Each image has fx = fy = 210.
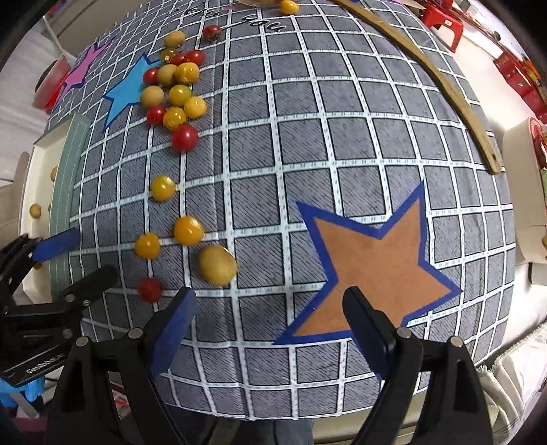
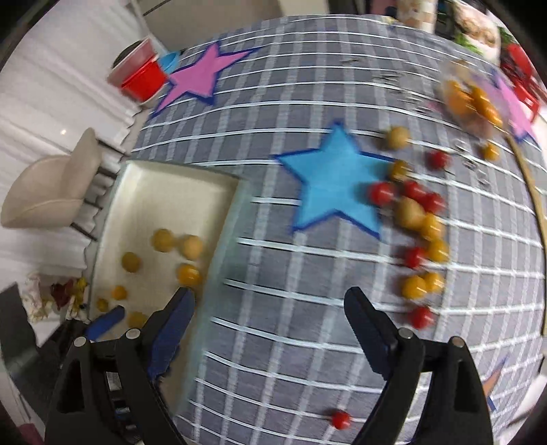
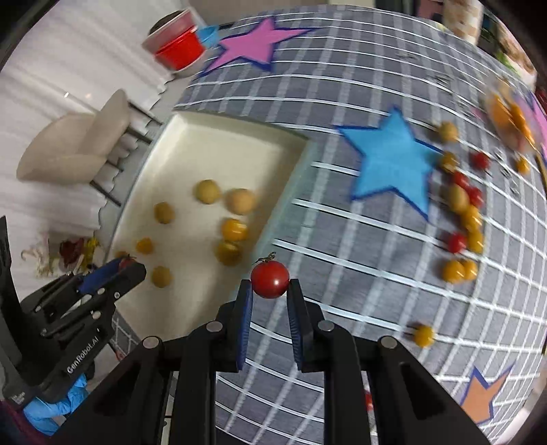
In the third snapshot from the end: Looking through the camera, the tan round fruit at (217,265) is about 0.142 m away.
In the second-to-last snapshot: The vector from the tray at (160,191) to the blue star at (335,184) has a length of 0.219 m.
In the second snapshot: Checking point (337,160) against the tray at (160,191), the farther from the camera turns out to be the tray at (160,191).
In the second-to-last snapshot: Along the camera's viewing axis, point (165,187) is 0.251 m out.
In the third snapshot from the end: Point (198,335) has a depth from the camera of 0.154 m.
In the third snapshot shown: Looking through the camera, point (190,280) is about 0.223 m away.
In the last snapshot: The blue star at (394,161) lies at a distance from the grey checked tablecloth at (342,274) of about 0.124 m.
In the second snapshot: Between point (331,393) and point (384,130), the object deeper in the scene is point (384,130).
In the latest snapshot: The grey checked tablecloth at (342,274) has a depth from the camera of 0.178 m.
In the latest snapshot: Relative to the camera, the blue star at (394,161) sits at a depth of 0.176 m.
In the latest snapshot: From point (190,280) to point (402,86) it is 0.357 m.
